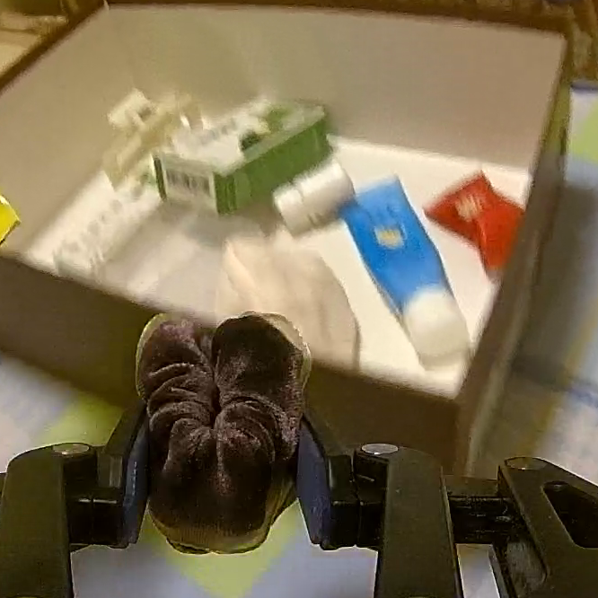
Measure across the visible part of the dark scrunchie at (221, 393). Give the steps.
Real size ≈ 4.6 cm
Edges: (221, 323), (221, 551)
Size in pixels = 551 - 323 = 228 px
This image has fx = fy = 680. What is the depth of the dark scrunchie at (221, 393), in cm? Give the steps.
Distance = focal length * real size / size in pixels = 680 * 4.6 / 228 = 13.7 cm
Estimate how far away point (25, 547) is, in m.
0.070
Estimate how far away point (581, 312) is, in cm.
32.0
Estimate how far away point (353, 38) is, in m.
0.396
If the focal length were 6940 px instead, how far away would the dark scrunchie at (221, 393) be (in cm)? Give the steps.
Distance = focal length * real size / size in pixels = 6940 * 4.6 / 228 = 140.0 cm
